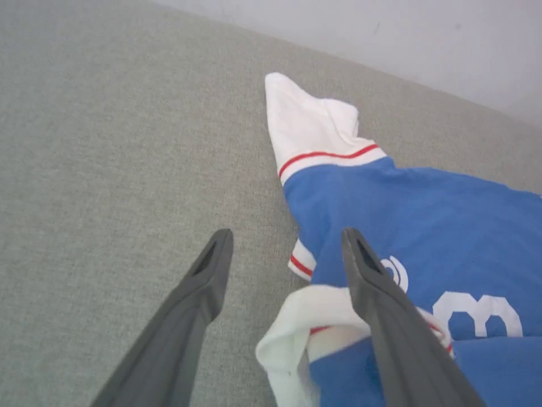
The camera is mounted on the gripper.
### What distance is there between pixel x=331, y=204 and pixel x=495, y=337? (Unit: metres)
Looks like 0.159 metres.

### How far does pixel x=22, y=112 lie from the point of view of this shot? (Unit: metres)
About 0.220 metres from the camera.

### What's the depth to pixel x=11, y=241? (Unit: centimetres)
It's 17.7 centimetres away.

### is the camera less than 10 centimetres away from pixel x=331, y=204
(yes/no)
No

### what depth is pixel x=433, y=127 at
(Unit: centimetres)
Roughly 31.2 centimetres from the viewpoint.

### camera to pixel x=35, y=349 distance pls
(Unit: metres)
0.158 metres from the camera.

